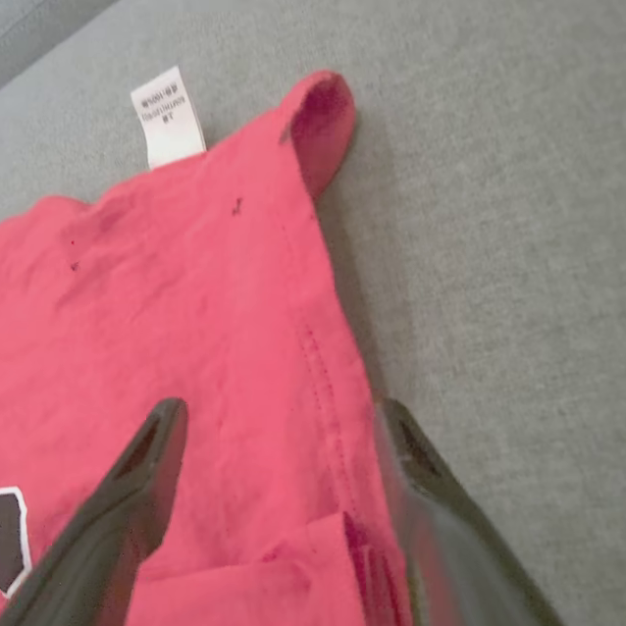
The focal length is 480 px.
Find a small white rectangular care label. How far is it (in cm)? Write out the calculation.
Position in the image: (160, 99)
Edges: (152, 80), (179, 159)
Span in pixels = √((179 - 152)² + (159 - 80)²) = 83 px
Actual span ≈ 3.2 cm
Distance = focal length · actual span / span in pixels = 480 · 3.2 / 83 = 18.5 cm
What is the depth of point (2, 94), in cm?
32.4
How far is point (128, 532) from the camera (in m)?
0.079
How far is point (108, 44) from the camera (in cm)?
26.8
